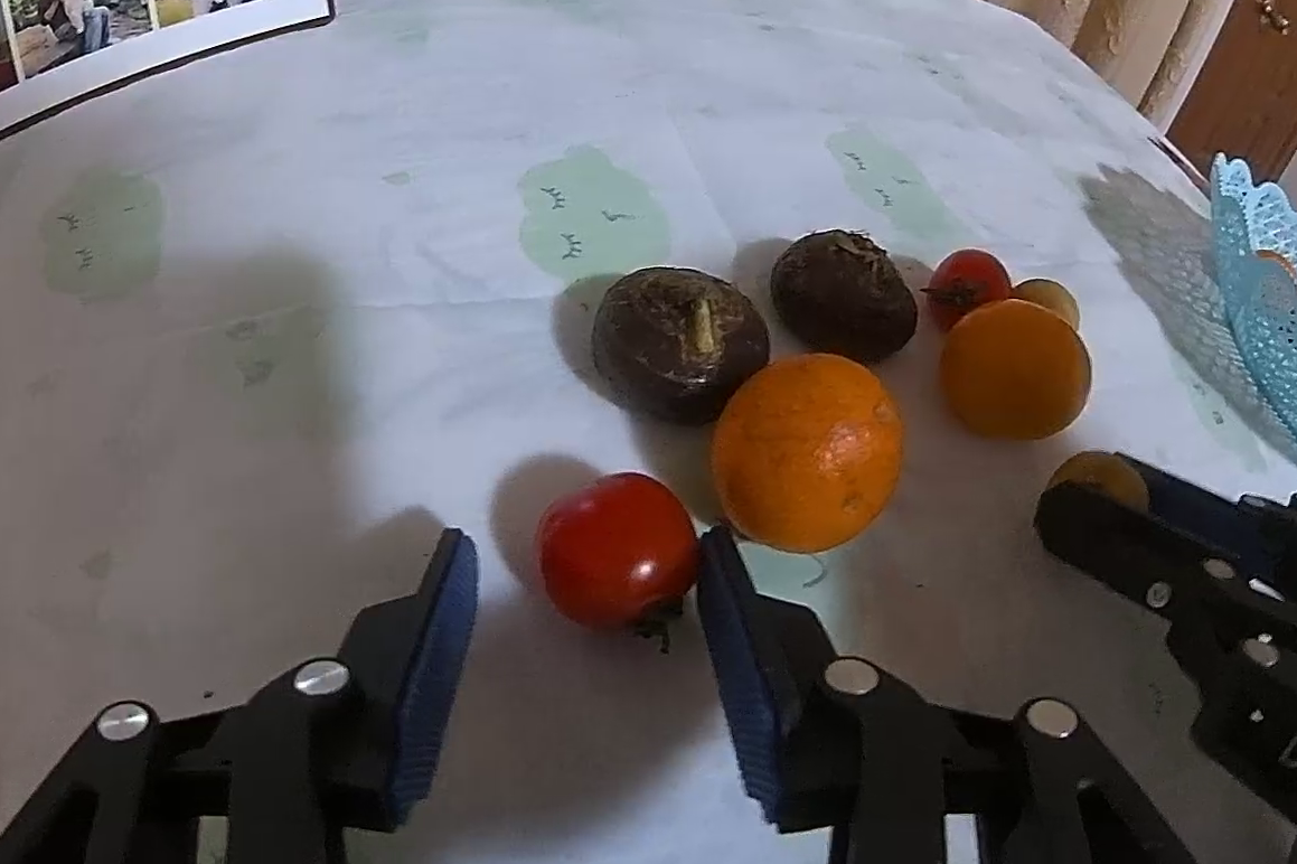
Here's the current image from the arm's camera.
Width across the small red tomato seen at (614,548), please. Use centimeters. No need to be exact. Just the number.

3

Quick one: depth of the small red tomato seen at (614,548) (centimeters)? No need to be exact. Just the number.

11

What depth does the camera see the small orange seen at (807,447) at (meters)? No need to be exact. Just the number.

0.12

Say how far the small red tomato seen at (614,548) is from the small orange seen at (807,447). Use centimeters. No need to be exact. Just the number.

4

